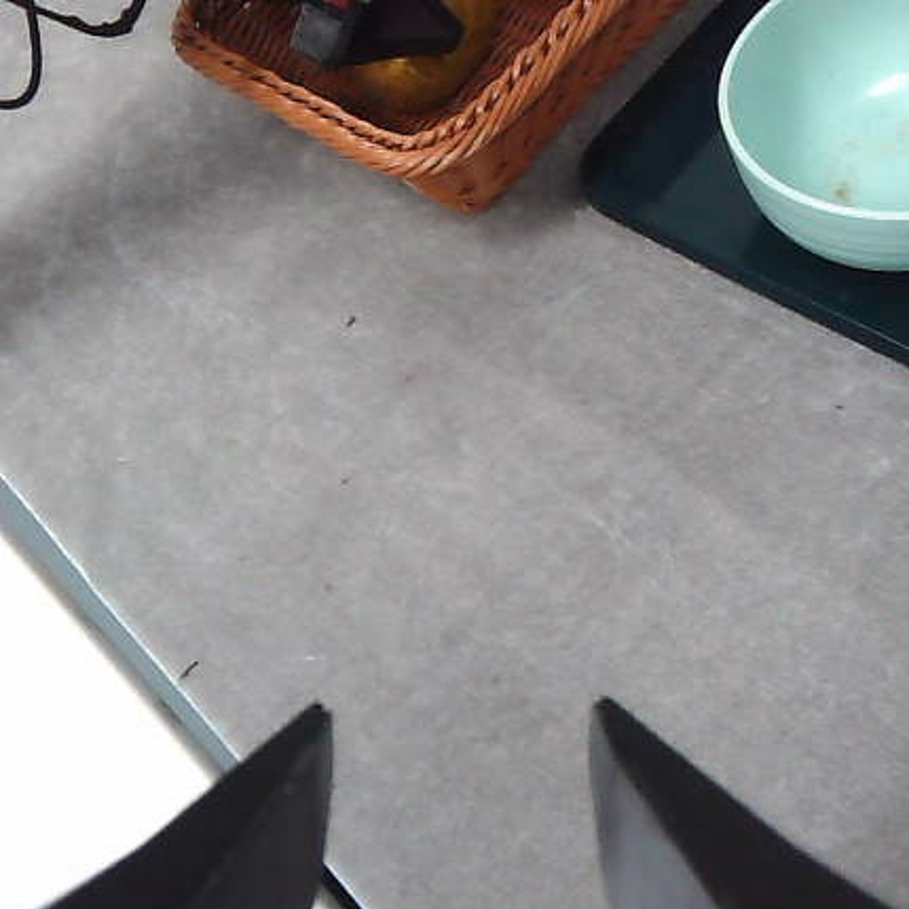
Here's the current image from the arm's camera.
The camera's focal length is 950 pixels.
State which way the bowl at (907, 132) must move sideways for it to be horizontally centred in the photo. Left.
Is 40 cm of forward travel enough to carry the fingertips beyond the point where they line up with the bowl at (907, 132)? Yes.
